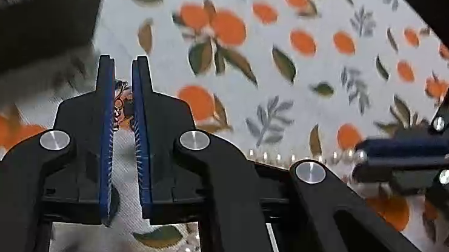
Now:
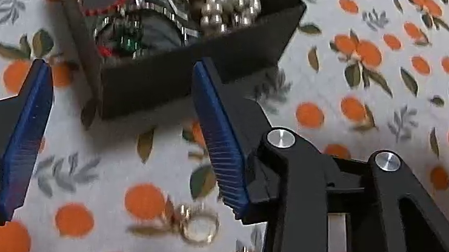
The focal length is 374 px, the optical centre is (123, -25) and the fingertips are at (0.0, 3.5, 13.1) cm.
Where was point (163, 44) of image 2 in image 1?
out of view
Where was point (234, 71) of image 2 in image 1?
[28, 52]
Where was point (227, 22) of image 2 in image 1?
out of view
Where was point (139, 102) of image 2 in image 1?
out of view
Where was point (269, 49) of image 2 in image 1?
[76, 24]
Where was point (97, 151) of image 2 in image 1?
out of view
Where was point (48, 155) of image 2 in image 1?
out of view
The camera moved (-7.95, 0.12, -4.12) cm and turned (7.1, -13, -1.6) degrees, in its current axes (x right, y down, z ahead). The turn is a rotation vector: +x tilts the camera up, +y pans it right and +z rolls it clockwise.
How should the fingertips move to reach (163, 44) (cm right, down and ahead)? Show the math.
Match in image 1: out of view, so can't triangulate
Estimated depth ≈ 24.1 cm
Right of the camera ≈ 2.6 cm
Down from the camera ≈ 4.6 cm
From the fingertips = (right, down, depth) - fingertips = (2.6, 4.6, 24.1) - (0.0, 3.5, 13.1) = (2.6, 1.1, 11.0) cm
If I closed now, would that point be between the fingertips? no
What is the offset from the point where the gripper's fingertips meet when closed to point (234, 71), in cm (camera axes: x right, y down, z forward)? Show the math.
Match in image 1: (28, 52)
Lens distortion: too large to triangulate
Estimated depth ≈ 21.8 cm
Right of the camera ≈ 6.9 cm
Down from the camera ≈ 5.9 cm
From the fingertips = (right, down, depth) - fingertips = (6.9, 5.9, 21.8) - (0.0, 3.5, 13.1) = (6.9, 2.4, 8.7) cm
If I closed now, would that point be between the fingertips? no
